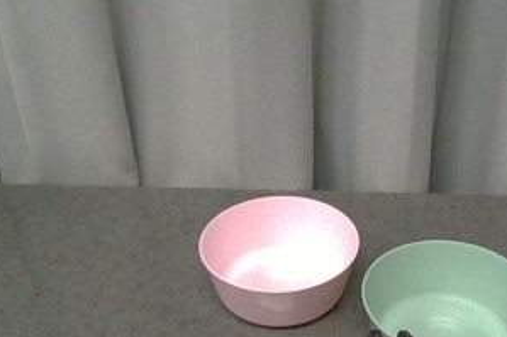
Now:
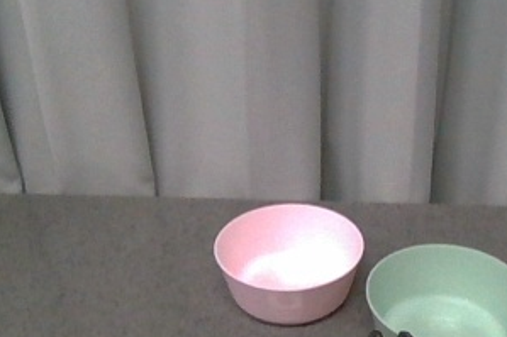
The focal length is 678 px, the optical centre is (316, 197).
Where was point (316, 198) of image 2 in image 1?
[308, 188]
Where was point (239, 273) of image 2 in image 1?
[226, 272]
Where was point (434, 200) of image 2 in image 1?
[434, 189]
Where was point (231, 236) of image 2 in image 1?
[217, 231]
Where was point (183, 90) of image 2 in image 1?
[166, 74]
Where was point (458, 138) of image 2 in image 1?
[459, 123]
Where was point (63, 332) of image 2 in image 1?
[37, 336]
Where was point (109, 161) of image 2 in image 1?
[88, 150]
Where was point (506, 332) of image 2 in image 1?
out of view
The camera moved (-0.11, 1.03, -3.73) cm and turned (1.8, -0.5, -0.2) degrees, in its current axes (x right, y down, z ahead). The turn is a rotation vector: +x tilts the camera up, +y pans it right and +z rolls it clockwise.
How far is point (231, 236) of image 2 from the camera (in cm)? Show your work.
Same point in image 1: (217, 231)
Lens distortion: small
Without the rotation = (217, 231) rotated by (-1.8, 0.5, 0.2) degrees = (223, 252)
Disparity in y = 252 − 236 = 16 px
Pixels from centre = 252 − 197 = 55 px
Depth = (focal length × move down − pixels from centre × move ahead) ÷ disparity = (678 × 1.03 − 55 × (-3.73)) ÷ 16 = (698.34 − (-205.15)) ÷ 16 = 903.49 ÷ 16 = 56.5 cm
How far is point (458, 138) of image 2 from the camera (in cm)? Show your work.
Same point in image 1: (459, 123)
Lens distortion: small
Without the rotation = (459, 123) rotated by (-1.8, 0.5, 0.2) degrees = (465, 145)
Disparity in x = 465 − 458 = 7 px, too small to triangulate
Estimated depth ≈ 68.9 cm
